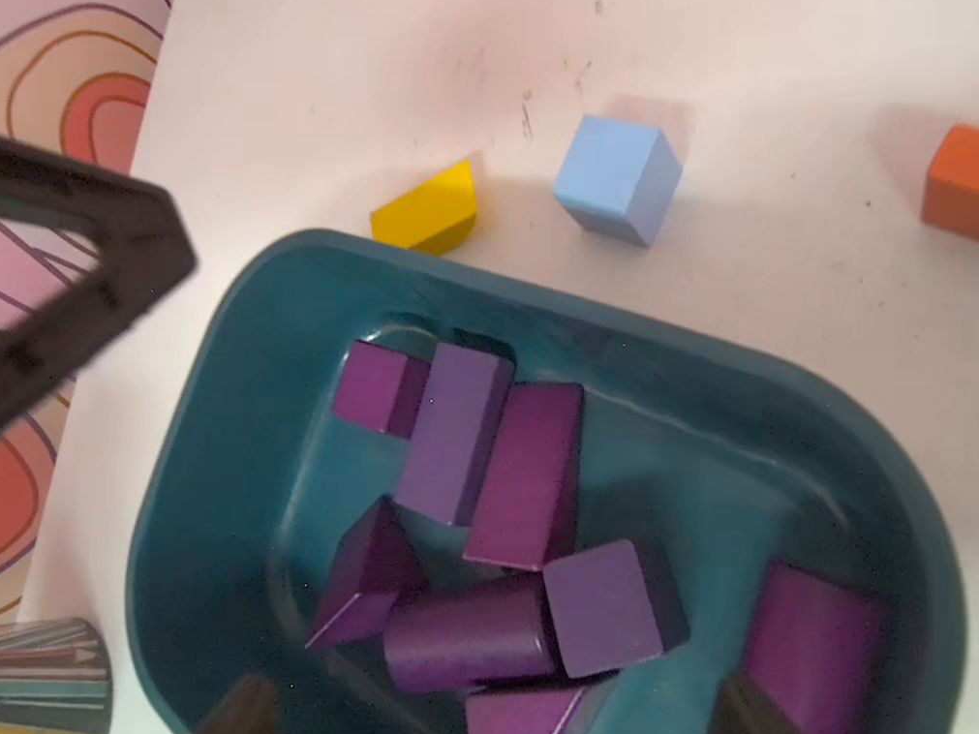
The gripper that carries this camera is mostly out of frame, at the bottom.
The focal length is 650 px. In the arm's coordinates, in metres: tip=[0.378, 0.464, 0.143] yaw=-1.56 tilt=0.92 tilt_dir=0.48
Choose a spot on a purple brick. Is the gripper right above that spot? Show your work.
Purple brick: pixel (532, 485)
Spot straight below the gripper: (694, 646)
Error right in the picture ≈ -0.050 m
Error up in the picture ≈ 0.046 m
Picture right, in the arm's axes = (cos(yaw), sin(yaw)) = (cos(-1.56), sin(-1.56)) = (0.011, -1.000)
Picture up, in the arm's axes = (-sin(yaw), cos(yaw)) = (1.000, 0.011)
Move = error right × picture right + error up × picture up = -0.050 × (0.011, -1.000) + 0.046 × (1.000, 0.011) = (0.045, 0.051) m
Goal = tip + move = (0.378, 0.464) + (0.045, 0.051) = (0.423, 0.515) m
Length of the move = √(0.045² + 0.051²) = 0.068 m
Lined up (within 0.02 m)? 0.068 ≥ 0.02, so no
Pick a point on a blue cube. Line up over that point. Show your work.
Blue cube: pixel (615, 187)
Spot straight below the gripper: (694, 646)
Error right in the picture ≈ -0.010 m
Error up in the picture ≈ 0.135 m
Picture right, in the arm's axes = (cos(yaw), sin(yaw)) = (cos(-1.56), sin(-1.56)) = (0.011, -1.000)
Picture up, in the arm's axes = (-sin(yaw), cos(yaw)) = (1.000, 0.011)
Move = error right × picture right + error up × picture up = -0.010 × (0.011, -1.000) + 0.135 × (1.000, 0.011) = (0.135, 0.011) m
Goal = tip + move = (0.378, 0.464) + (0.135, 0.011) = (0.513, 0.475) m
Length of the move = √(0.135² + 0.011²) = 0.135 m
Already lined up (within 0.02 m)? 0.135 ≥ 0.02, so no
